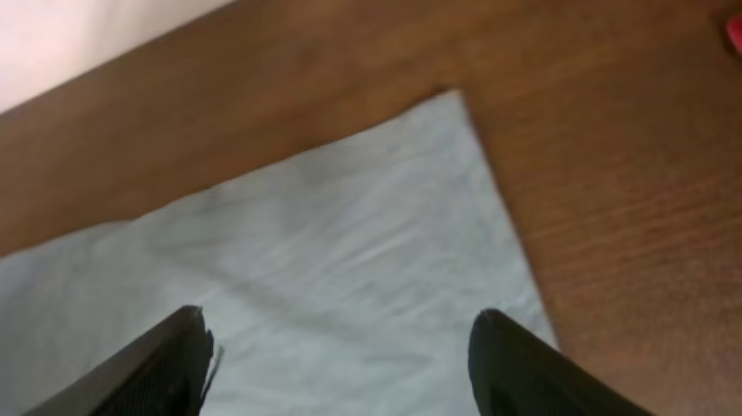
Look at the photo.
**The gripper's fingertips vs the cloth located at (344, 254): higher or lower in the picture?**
lower

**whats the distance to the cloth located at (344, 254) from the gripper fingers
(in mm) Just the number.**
158

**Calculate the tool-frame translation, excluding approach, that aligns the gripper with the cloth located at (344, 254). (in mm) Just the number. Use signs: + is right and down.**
3, 79

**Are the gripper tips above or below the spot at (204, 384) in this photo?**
above

